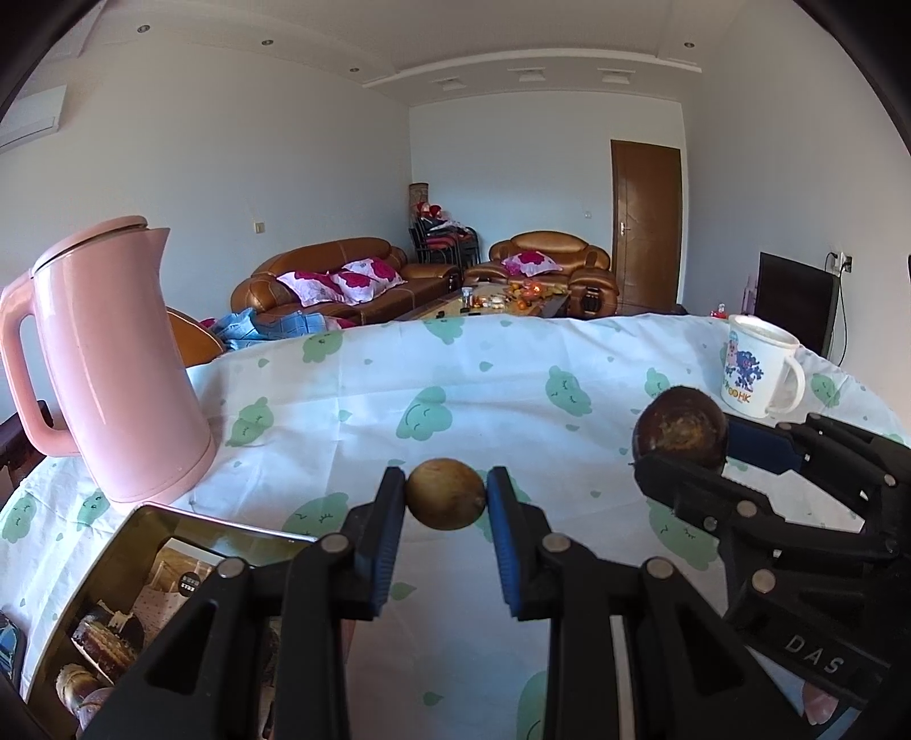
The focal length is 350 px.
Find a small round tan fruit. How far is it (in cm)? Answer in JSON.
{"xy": [446, 494], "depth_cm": 10.8}
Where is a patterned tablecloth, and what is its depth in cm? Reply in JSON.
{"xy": [399, 399], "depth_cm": 32.6}
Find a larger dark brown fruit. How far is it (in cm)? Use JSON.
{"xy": [681, 428], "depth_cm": 10.7}
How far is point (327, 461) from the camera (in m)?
0.26
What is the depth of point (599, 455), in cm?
25.0
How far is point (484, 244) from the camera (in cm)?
407.4
